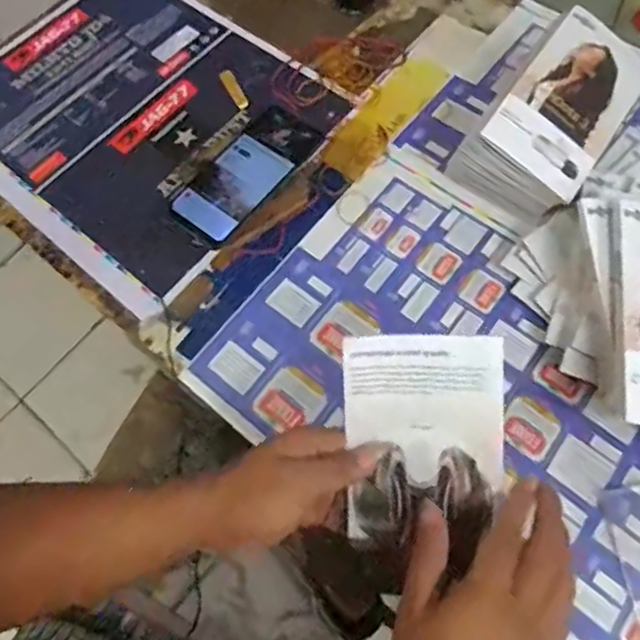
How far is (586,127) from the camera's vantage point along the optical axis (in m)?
0.546

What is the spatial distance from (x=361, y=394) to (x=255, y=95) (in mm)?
418

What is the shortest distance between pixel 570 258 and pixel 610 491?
0.195m

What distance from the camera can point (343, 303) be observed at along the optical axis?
607mm

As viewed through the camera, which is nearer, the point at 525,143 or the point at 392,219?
the point at 525,143

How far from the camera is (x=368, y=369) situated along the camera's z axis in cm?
41.8

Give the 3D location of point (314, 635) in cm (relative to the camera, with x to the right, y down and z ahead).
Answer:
(-0.2, 23.0, 52.3)

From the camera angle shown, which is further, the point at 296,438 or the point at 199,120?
the point at 199,120

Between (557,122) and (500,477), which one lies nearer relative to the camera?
(500,477)

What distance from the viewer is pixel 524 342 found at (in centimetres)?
57.4

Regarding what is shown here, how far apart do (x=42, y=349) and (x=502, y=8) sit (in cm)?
119.2

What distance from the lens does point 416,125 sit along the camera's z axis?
0.668 metres

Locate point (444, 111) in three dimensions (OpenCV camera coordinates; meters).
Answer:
(0.138, -0.233, 0.663)

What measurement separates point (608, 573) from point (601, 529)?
0.097ft

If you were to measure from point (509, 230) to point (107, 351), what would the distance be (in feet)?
3.551

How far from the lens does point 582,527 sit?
0.518 metres

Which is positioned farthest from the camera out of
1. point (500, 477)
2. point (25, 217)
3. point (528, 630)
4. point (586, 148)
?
point (25, 217)

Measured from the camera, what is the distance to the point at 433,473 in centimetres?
42.8

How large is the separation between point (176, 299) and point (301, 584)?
0.272 meters

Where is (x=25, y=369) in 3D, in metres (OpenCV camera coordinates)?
(-0.639, 0.092, 1.451)

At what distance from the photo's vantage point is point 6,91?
742 mm

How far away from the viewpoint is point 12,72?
75.5cm

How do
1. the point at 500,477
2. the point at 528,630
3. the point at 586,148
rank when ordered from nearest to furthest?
the point at 528,630, the point at 500,477, the point at 586,148
